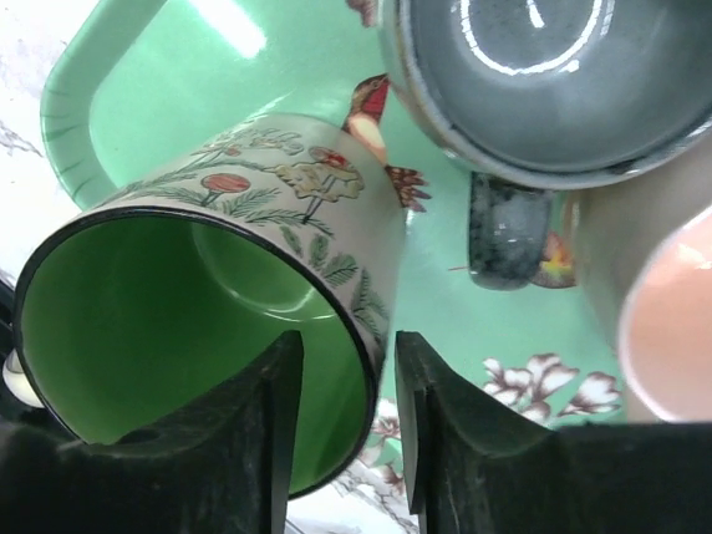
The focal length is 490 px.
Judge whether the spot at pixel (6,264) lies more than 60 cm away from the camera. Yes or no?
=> No.
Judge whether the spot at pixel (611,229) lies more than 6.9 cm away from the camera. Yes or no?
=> Yes.
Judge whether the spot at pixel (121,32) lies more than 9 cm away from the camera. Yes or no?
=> Yes.
